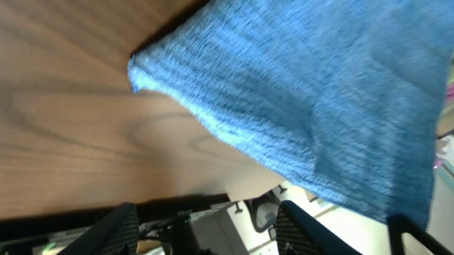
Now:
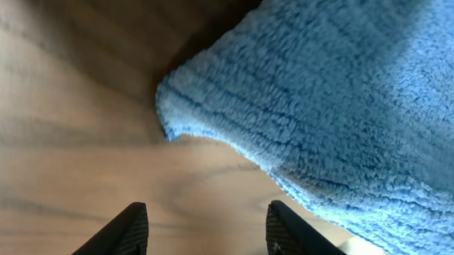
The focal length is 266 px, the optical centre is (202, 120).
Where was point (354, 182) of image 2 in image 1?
[232, 119]
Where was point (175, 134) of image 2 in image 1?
[138, 88]
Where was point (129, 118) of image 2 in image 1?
[110, 78]
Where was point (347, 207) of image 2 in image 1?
[229, 132]
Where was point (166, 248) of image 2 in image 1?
[127, 174]
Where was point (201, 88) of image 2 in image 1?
[152, 65]
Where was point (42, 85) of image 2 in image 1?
[64, 58]
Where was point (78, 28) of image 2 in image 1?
[88, 30]
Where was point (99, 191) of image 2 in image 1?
[86, 124]
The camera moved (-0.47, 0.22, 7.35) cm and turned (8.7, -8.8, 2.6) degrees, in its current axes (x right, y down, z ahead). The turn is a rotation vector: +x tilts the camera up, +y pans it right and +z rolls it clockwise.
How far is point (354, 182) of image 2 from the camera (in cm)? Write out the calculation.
In image 1: (232, 119)
Lens distortion: small
Corrected for the turn = (232, 119) rotated by (-8.7, 8.8, -2.6) degrees = (276, 158)
Disparity in x = 276 - 354 = -78 px
Pixels from centre = 276 - 202 = 74 px
Depth = (focal length * move right - pixels from centre * move ahead) / disparity = (266 * (-0.47) - 74 * 7.35) / (-78) = (-125.02 - 543.9) / (-78) = -668.92 / (-78) = 8.6 cm
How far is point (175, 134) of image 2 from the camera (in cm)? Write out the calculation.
In image 1: (138, 88)
Lens distortion: small
Corrected for the turn = (138, 88) rotated by (-8.7, 8.8, -2.6) degrees = (180, 131)
Disparity in x = 180 - 175 = 5 px, too small to triangulate
Estimated depth: about 10.4 cm
